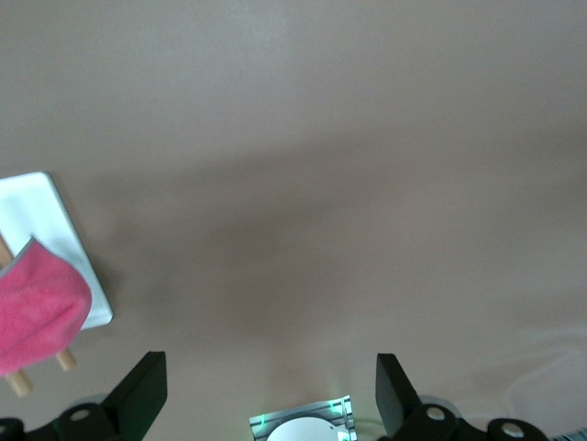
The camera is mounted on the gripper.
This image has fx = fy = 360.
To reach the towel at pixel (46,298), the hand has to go left.
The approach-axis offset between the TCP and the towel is 9 inches.
